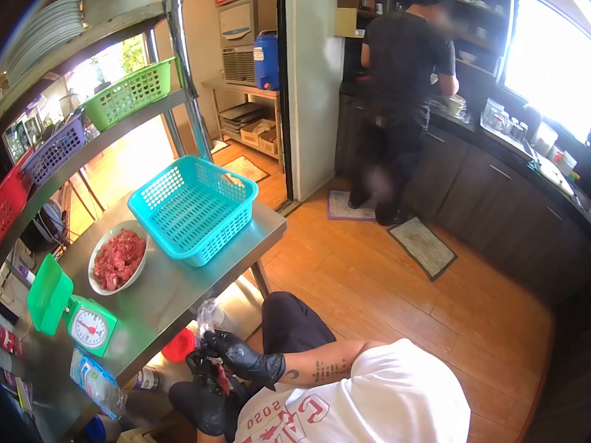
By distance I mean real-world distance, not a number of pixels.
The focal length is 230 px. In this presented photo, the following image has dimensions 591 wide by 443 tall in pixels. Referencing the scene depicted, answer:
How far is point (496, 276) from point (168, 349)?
2.065 m

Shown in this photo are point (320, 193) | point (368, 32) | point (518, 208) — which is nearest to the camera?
point (368, 32)

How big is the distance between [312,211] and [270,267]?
1.807 ft

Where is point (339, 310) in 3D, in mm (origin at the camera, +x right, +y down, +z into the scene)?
(234, 488, 1159)

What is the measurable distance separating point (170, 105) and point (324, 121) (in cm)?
109.8

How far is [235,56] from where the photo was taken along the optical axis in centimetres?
138.2

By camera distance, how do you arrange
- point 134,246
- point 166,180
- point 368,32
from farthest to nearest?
point 368,32 → point 166,180 → point 134,246

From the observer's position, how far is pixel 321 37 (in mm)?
945

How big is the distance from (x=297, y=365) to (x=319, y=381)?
0.184ft

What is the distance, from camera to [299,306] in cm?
71.9

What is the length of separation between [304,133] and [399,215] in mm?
895

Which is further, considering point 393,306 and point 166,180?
point 393,306

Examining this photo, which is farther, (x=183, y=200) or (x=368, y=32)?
(x=368, y=32)

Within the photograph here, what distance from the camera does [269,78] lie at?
1264 millimetres

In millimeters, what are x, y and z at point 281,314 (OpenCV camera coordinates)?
(-44, 277, 638)

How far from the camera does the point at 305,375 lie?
33.9 cm

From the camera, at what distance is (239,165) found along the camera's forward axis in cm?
216.4

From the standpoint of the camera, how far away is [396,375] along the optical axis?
0.610 feet

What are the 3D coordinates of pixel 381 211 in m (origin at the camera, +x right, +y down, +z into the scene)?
(0.615, -0.077, 1.545)

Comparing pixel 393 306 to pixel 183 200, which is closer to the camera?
pixel 183 200

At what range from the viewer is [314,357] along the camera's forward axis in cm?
35.6

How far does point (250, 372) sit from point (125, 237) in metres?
0.453

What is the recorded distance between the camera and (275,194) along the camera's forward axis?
1836 mm
